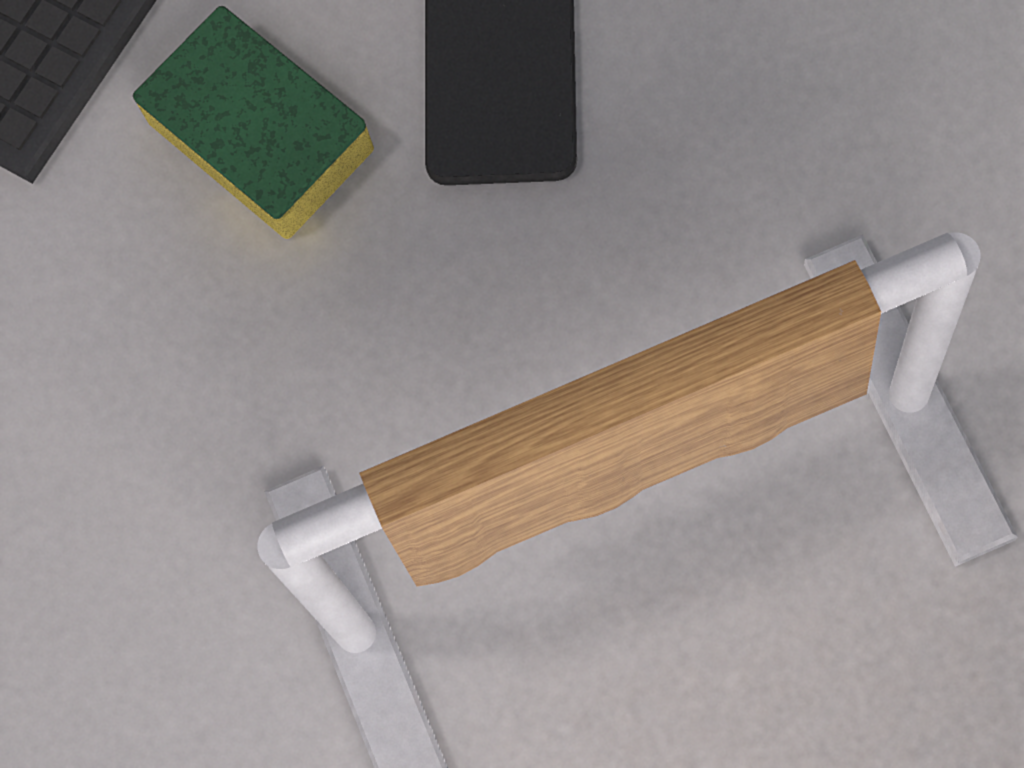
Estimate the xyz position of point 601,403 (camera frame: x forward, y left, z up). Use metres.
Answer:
(0.792, -0.033, -0.007)

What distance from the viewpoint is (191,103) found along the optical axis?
1.03 meters

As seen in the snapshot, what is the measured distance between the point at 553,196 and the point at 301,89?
0.434 feet

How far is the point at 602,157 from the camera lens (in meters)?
1.04

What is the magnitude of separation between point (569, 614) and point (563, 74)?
26.7 centimetres

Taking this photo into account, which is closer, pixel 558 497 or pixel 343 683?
pixel 558 497

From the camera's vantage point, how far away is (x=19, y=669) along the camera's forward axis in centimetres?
99.3

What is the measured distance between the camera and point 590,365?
1.01 m

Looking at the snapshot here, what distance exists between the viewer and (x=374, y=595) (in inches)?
38.51

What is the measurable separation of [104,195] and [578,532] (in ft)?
0.96

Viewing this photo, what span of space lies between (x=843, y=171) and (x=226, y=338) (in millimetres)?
309

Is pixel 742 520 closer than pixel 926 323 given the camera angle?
No

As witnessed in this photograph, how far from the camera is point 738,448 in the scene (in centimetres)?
87.6

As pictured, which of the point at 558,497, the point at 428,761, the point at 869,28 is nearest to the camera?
the point at 558,497

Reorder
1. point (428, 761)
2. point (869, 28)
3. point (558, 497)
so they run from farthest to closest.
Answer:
1. point (869, 28)
2. point (428, 761)
3. point (558, 497)

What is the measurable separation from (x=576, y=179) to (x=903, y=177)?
15.7cm

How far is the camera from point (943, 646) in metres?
0.96

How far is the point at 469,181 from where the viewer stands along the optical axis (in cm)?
103.9

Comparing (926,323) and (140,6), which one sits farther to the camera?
(140,6)

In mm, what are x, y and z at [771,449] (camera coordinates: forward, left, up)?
(994, -121, -30)

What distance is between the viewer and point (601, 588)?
0.98 metres

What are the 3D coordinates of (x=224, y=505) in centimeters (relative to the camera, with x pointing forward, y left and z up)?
(100.8, 13.6, -5.7)

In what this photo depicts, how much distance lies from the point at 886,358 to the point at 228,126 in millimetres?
332
